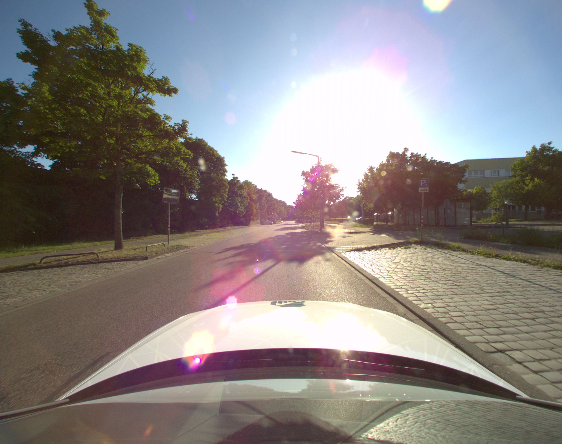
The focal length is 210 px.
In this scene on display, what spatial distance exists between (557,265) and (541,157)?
173 ft

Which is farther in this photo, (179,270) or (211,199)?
(211,199)

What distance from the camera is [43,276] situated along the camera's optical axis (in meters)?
6.34

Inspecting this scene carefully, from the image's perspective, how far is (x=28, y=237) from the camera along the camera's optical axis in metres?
13.9

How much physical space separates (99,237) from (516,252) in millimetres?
24173

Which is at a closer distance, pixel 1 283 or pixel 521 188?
pixel 1 283

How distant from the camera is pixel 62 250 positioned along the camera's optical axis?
38.2 ft

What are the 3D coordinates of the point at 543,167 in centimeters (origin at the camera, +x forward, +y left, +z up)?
(4136, -5085, 1039)

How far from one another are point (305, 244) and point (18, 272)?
11394mm

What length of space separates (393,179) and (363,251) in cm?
2069

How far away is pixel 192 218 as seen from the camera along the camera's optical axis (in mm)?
34997

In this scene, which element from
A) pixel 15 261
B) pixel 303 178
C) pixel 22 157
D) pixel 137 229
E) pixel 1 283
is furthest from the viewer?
pixel 303 178

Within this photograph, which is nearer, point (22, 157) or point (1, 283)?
point (1, 283)

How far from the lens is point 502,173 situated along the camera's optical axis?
192 feet

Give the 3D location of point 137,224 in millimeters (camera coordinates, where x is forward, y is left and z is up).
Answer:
(19324, 13586, -365)

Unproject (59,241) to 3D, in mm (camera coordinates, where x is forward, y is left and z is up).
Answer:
(14964, 16004, -1429)

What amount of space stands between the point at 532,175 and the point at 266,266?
181ft

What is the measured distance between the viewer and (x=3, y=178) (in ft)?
36.5

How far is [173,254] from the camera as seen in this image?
404 inches

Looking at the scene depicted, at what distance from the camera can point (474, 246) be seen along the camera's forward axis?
310 inches

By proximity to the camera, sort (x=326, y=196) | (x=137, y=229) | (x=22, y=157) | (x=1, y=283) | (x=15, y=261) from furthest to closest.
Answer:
(x=326, y=196) → (x=137, y=229) → (x=22, y=157) → (x=15, y=261) → (x=1, y=283)

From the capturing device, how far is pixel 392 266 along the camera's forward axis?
6312mm

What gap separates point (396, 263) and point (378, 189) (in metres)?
29.3
